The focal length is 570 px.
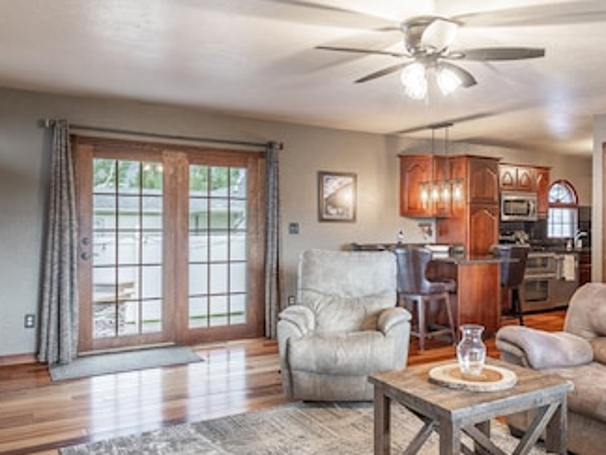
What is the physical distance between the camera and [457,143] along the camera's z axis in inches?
288

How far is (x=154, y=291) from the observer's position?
5886 millimetres

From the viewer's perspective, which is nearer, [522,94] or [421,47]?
[421,47]

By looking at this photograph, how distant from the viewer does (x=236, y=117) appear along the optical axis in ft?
20.0

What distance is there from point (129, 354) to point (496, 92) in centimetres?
407

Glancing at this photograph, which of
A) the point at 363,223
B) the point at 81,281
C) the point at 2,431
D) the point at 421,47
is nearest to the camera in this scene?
the point at 421,47

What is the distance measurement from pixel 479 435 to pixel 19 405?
10.6 ft

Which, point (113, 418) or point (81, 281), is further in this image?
point (81, 281)

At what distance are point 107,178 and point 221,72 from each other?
1947mm

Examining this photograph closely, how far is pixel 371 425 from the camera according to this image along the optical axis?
350 cm

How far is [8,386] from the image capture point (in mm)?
4681

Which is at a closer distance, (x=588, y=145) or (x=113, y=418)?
(x=113, y=418)

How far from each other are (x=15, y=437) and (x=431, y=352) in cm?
331

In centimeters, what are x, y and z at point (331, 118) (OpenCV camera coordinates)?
(35, -117, 608)

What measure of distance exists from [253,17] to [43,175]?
10.3 feet

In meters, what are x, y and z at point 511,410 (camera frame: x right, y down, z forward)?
(0.82, 0.72, 2.12)

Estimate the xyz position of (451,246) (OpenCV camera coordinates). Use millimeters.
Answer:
(1906, 235, 6955)

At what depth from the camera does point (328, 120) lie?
620 cm

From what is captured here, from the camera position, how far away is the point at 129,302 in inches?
228

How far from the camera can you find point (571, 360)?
2972 millimetres

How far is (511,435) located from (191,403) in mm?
2171

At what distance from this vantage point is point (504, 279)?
6272mm

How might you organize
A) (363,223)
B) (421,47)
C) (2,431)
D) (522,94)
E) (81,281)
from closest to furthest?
1. (421,47)
2. (2,431)
3. (522,94)
4. (81,281)
5. (363,223)
